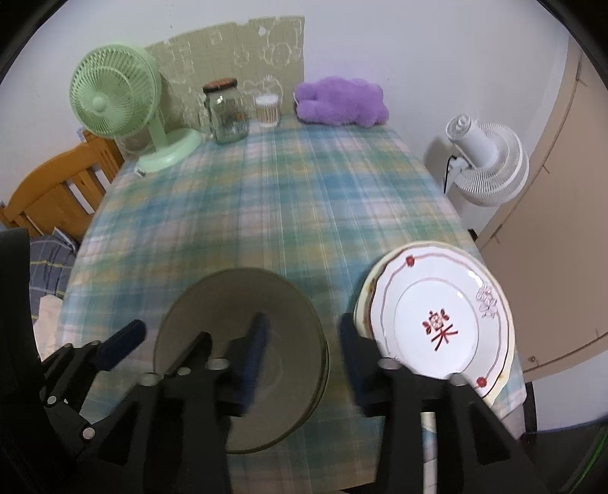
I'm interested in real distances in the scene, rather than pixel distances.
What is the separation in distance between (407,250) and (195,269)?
25.4 centimetres

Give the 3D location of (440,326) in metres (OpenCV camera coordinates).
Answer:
(0.147, 0.070, 0.210)

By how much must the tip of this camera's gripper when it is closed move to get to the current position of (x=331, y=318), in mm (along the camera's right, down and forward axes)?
(30, 26, 117)

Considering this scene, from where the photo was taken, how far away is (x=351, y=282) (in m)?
0.269

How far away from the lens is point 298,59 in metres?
0.404

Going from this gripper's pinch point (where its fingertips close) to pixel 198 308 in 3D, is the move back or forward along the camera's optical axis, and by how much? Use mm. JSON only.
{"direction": "forward", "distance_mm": 31}

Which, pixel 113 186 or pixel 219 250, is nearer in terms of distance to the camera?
pixel 219 250

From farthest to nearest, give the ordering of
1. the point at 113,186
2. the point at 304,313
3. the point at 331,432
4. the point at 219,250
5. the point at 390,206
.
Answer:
the point at 113,186
the point at 390,206
the point at 219,250
the point at 331,432
the point at 304,313

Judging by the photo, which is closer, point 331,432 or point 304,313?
point 304,313

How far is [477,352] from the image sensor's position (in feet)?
0.609

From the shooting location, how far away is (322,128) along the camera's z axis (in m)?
0.477

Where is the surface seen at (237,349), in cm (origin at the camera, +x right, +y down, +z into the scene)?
(-2.6, 3.6, 8.8)

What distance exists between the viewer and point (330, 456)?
16.5cm

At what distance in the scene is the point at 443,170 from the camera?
29.01 inches

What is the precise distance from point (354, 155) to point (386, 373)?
0.423m

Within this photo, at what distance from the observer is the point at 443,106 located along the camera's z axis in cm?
51.3

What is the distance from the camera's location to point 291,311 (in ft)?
0.472

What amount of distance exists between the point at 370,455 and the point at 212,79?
73.2cm

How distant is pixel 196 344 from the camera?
0.370ft

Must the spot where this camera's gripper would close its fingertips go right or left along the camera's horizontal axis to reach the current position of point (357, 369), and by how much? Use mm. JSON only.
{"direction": "right", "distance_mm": 19}

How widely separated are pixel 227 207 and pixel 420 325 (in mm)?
304

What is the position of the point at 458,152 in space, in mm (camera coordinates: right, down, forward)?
(452, -309, 511)

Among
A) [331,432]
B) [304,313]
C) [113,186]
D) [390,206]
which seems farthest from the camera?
[113,186]

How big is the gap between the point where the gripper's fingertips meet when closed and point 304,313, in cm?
1.2

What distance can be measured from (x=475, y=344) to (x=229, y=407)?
254 mm

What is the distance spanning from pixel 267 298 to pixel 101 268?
0.331m
